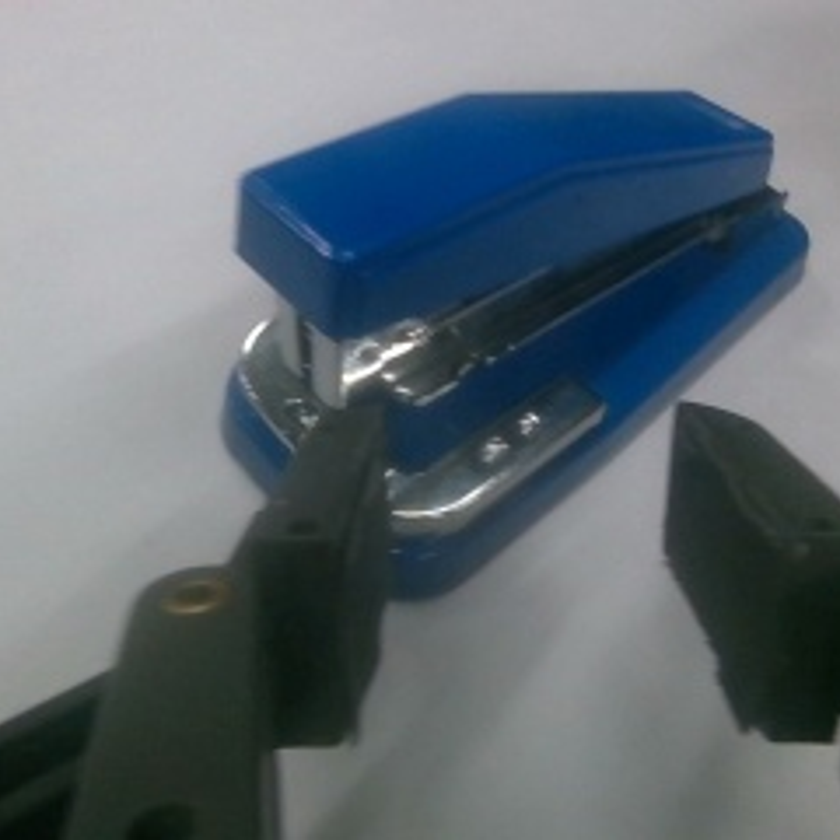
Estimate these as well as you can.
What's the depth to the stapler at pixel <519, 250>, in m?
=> Its depth is about 0.110 m.
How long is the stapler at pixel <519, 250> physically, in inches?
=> My estimate is 4.3 in.
